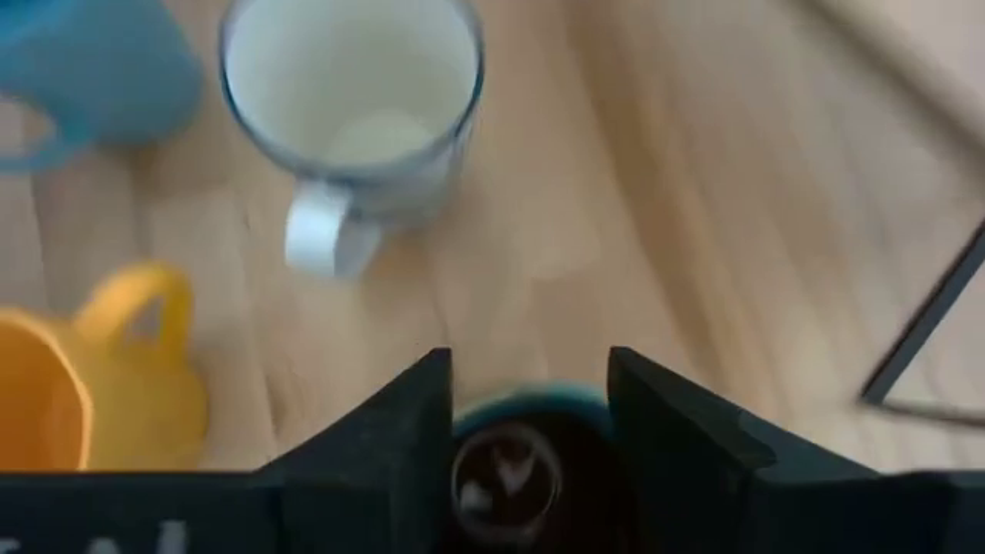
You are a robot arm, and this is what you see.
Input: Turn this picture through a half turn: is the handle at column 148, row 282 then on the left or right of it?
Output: right
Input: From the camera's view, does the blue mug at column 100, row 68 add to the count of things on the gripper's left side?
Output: yes
